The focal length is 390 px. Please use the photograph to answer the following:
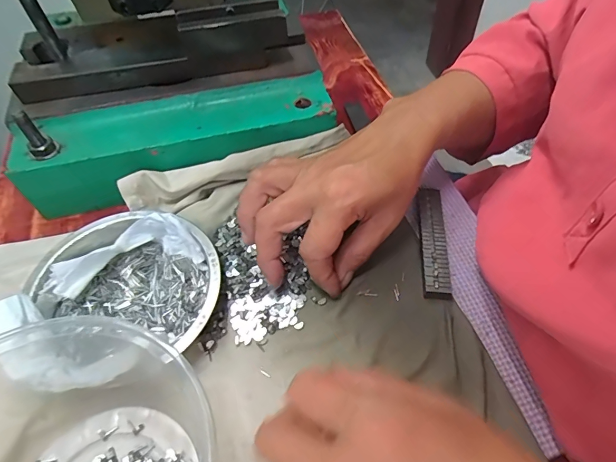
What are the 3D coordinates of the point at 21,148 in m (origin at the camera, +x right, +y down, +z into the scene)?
(-0.215, -0.062, 0.310)

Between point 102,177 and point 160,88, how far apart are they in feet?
0.289

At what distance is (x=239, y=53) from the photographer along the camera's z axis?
337 mm

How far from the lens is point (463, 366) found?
24.0 centimetres

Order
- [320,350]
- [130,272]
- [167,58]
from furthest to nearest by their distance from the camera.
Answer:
1. [167,58]
2. [130,272]
3. [320,350]

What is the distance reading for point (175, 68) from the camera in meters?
0.335

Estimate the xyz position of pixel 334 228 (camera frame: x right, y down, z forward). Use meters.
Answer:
(0.017, -0.002, 0.241)

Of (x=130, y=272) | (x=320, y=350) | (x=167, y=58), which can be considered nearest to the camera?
(x=320, y=350)

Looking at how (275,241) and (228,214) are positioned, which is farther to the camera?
(228,214)

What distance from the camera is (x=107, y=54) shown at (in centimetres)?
33.1

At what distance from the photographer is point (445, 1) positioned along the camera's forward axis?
4.984 feet

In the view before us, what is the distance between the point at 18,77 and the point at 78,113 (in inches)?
1.97

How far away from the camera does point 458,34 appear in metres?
1.498

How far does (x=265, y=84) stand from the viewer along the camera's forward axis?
34.7cm

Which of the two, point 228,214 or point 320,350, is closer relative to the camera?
point 320,350

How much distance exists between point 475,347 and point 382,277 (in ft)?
0.254

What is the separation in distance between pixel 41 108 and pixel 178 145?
111 millimetres

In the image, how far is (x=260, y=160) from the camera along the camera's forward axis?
318mm

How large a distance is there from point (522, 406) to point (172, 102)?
339 mm

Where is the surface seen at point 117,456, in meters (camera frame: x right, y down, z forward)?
(-0.107, 0.128, 0.229)

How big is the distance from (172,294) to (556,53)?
13.47 inches

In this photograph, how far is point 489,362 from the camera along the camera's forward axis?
9.48 inches

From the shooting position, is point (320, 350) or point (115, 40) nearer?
point (320, 350)
